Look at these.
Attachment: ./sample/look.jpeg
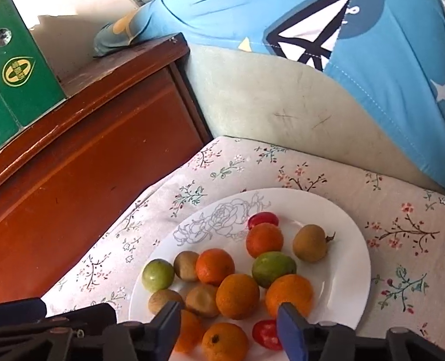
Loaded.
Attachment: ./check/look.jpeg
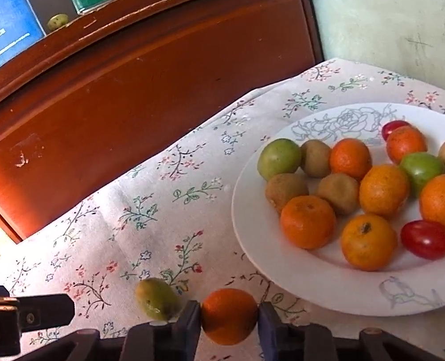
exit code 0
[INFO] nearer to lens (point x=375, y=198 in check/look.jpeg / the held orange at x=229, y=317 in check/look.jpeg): held orange at x=229, y=317 in check/look.jpeg
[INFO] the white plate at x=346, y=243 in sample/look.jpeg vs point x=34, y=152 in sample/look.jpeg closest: white plate at x=346, y=243 in sample/look.jpeg
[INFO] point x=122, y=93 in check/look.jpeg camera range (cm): 32
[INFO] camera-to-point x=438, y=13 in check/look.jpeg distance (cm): 23
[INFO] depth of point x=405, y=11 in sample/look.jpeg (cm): 18
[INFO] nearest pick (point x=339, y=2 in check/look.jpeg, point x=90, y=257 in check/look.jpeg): point x=90, y=257 in check/look.jpeg
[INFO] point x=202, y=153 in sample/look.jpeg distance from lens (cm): 44
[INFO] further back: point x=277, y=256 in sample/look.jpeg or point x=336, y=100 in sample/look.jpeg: point x=336, y=100 in sample/look.jpeg
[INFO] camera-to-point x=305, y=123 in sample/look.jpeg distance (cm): 33
